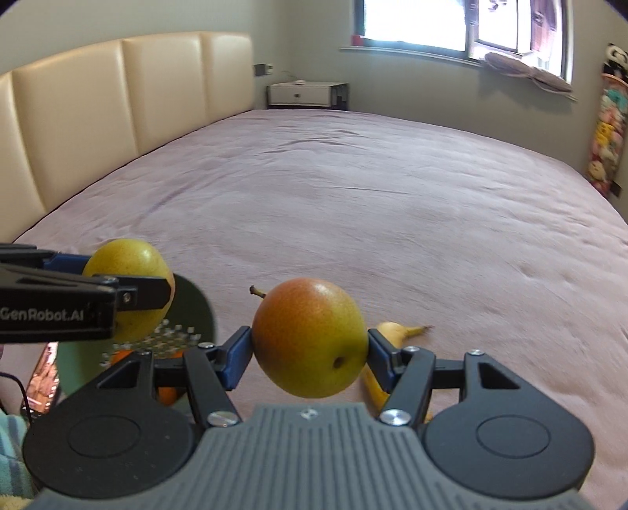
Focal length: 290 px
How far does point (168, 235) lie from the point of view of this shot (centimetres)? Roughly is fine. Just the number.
53
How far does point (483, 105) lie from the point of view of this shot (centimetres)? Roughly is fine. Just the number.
163
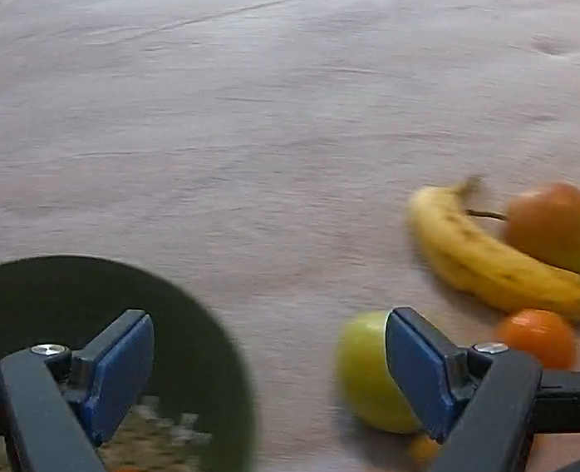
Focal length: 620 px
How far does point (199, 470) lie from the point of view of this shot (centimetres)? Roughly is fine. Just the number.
30
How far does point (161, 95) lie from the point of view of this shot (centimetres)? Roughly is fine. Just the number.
57
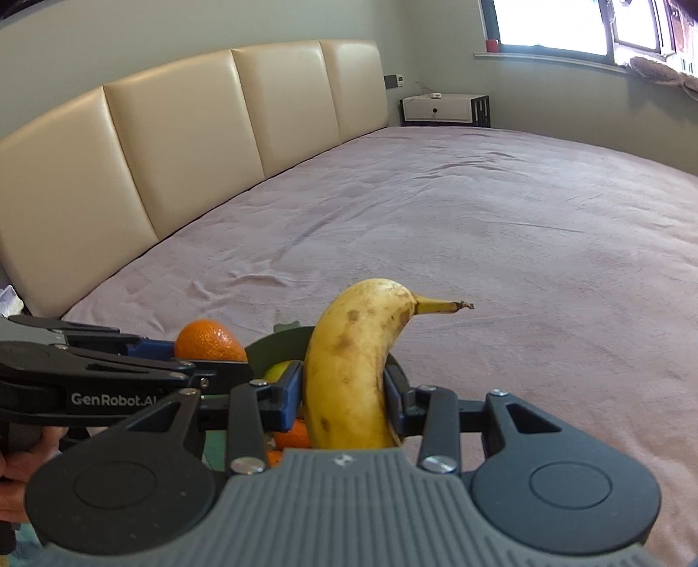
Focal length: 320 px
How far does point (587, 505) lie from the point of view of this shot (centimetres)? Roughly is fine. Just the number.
4
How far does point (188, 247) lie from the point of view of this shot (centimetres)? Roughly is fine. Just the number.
79
